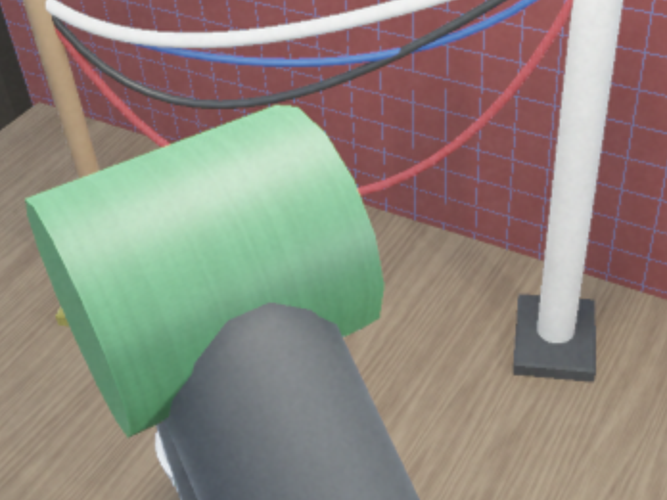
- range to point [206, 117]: 961mm.
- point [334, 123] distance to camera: 875mm.
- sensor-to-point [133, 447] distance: 725mm.
